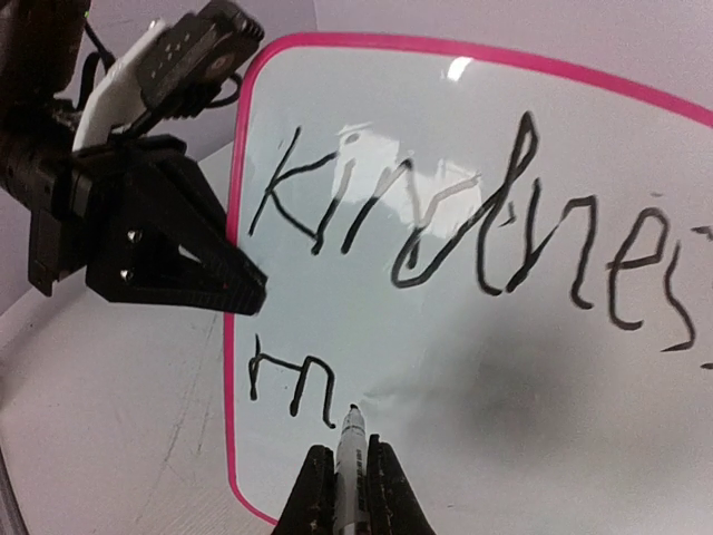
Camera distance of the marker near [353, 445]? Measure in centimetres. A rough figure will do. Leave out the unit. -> 9
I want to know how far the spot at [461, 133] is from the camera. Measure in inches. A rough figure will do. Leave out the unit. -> 5
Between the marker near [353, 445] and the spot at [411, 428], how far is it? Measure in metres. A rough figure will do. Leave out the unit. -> 0.07
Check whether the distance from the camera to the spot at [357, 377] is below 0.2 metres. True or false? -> True
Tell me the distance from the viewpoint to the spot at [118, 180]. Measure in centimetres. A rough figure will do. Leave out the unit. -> 14
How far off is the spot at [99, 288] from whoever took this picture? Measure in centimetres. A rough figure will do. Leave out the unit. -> 16
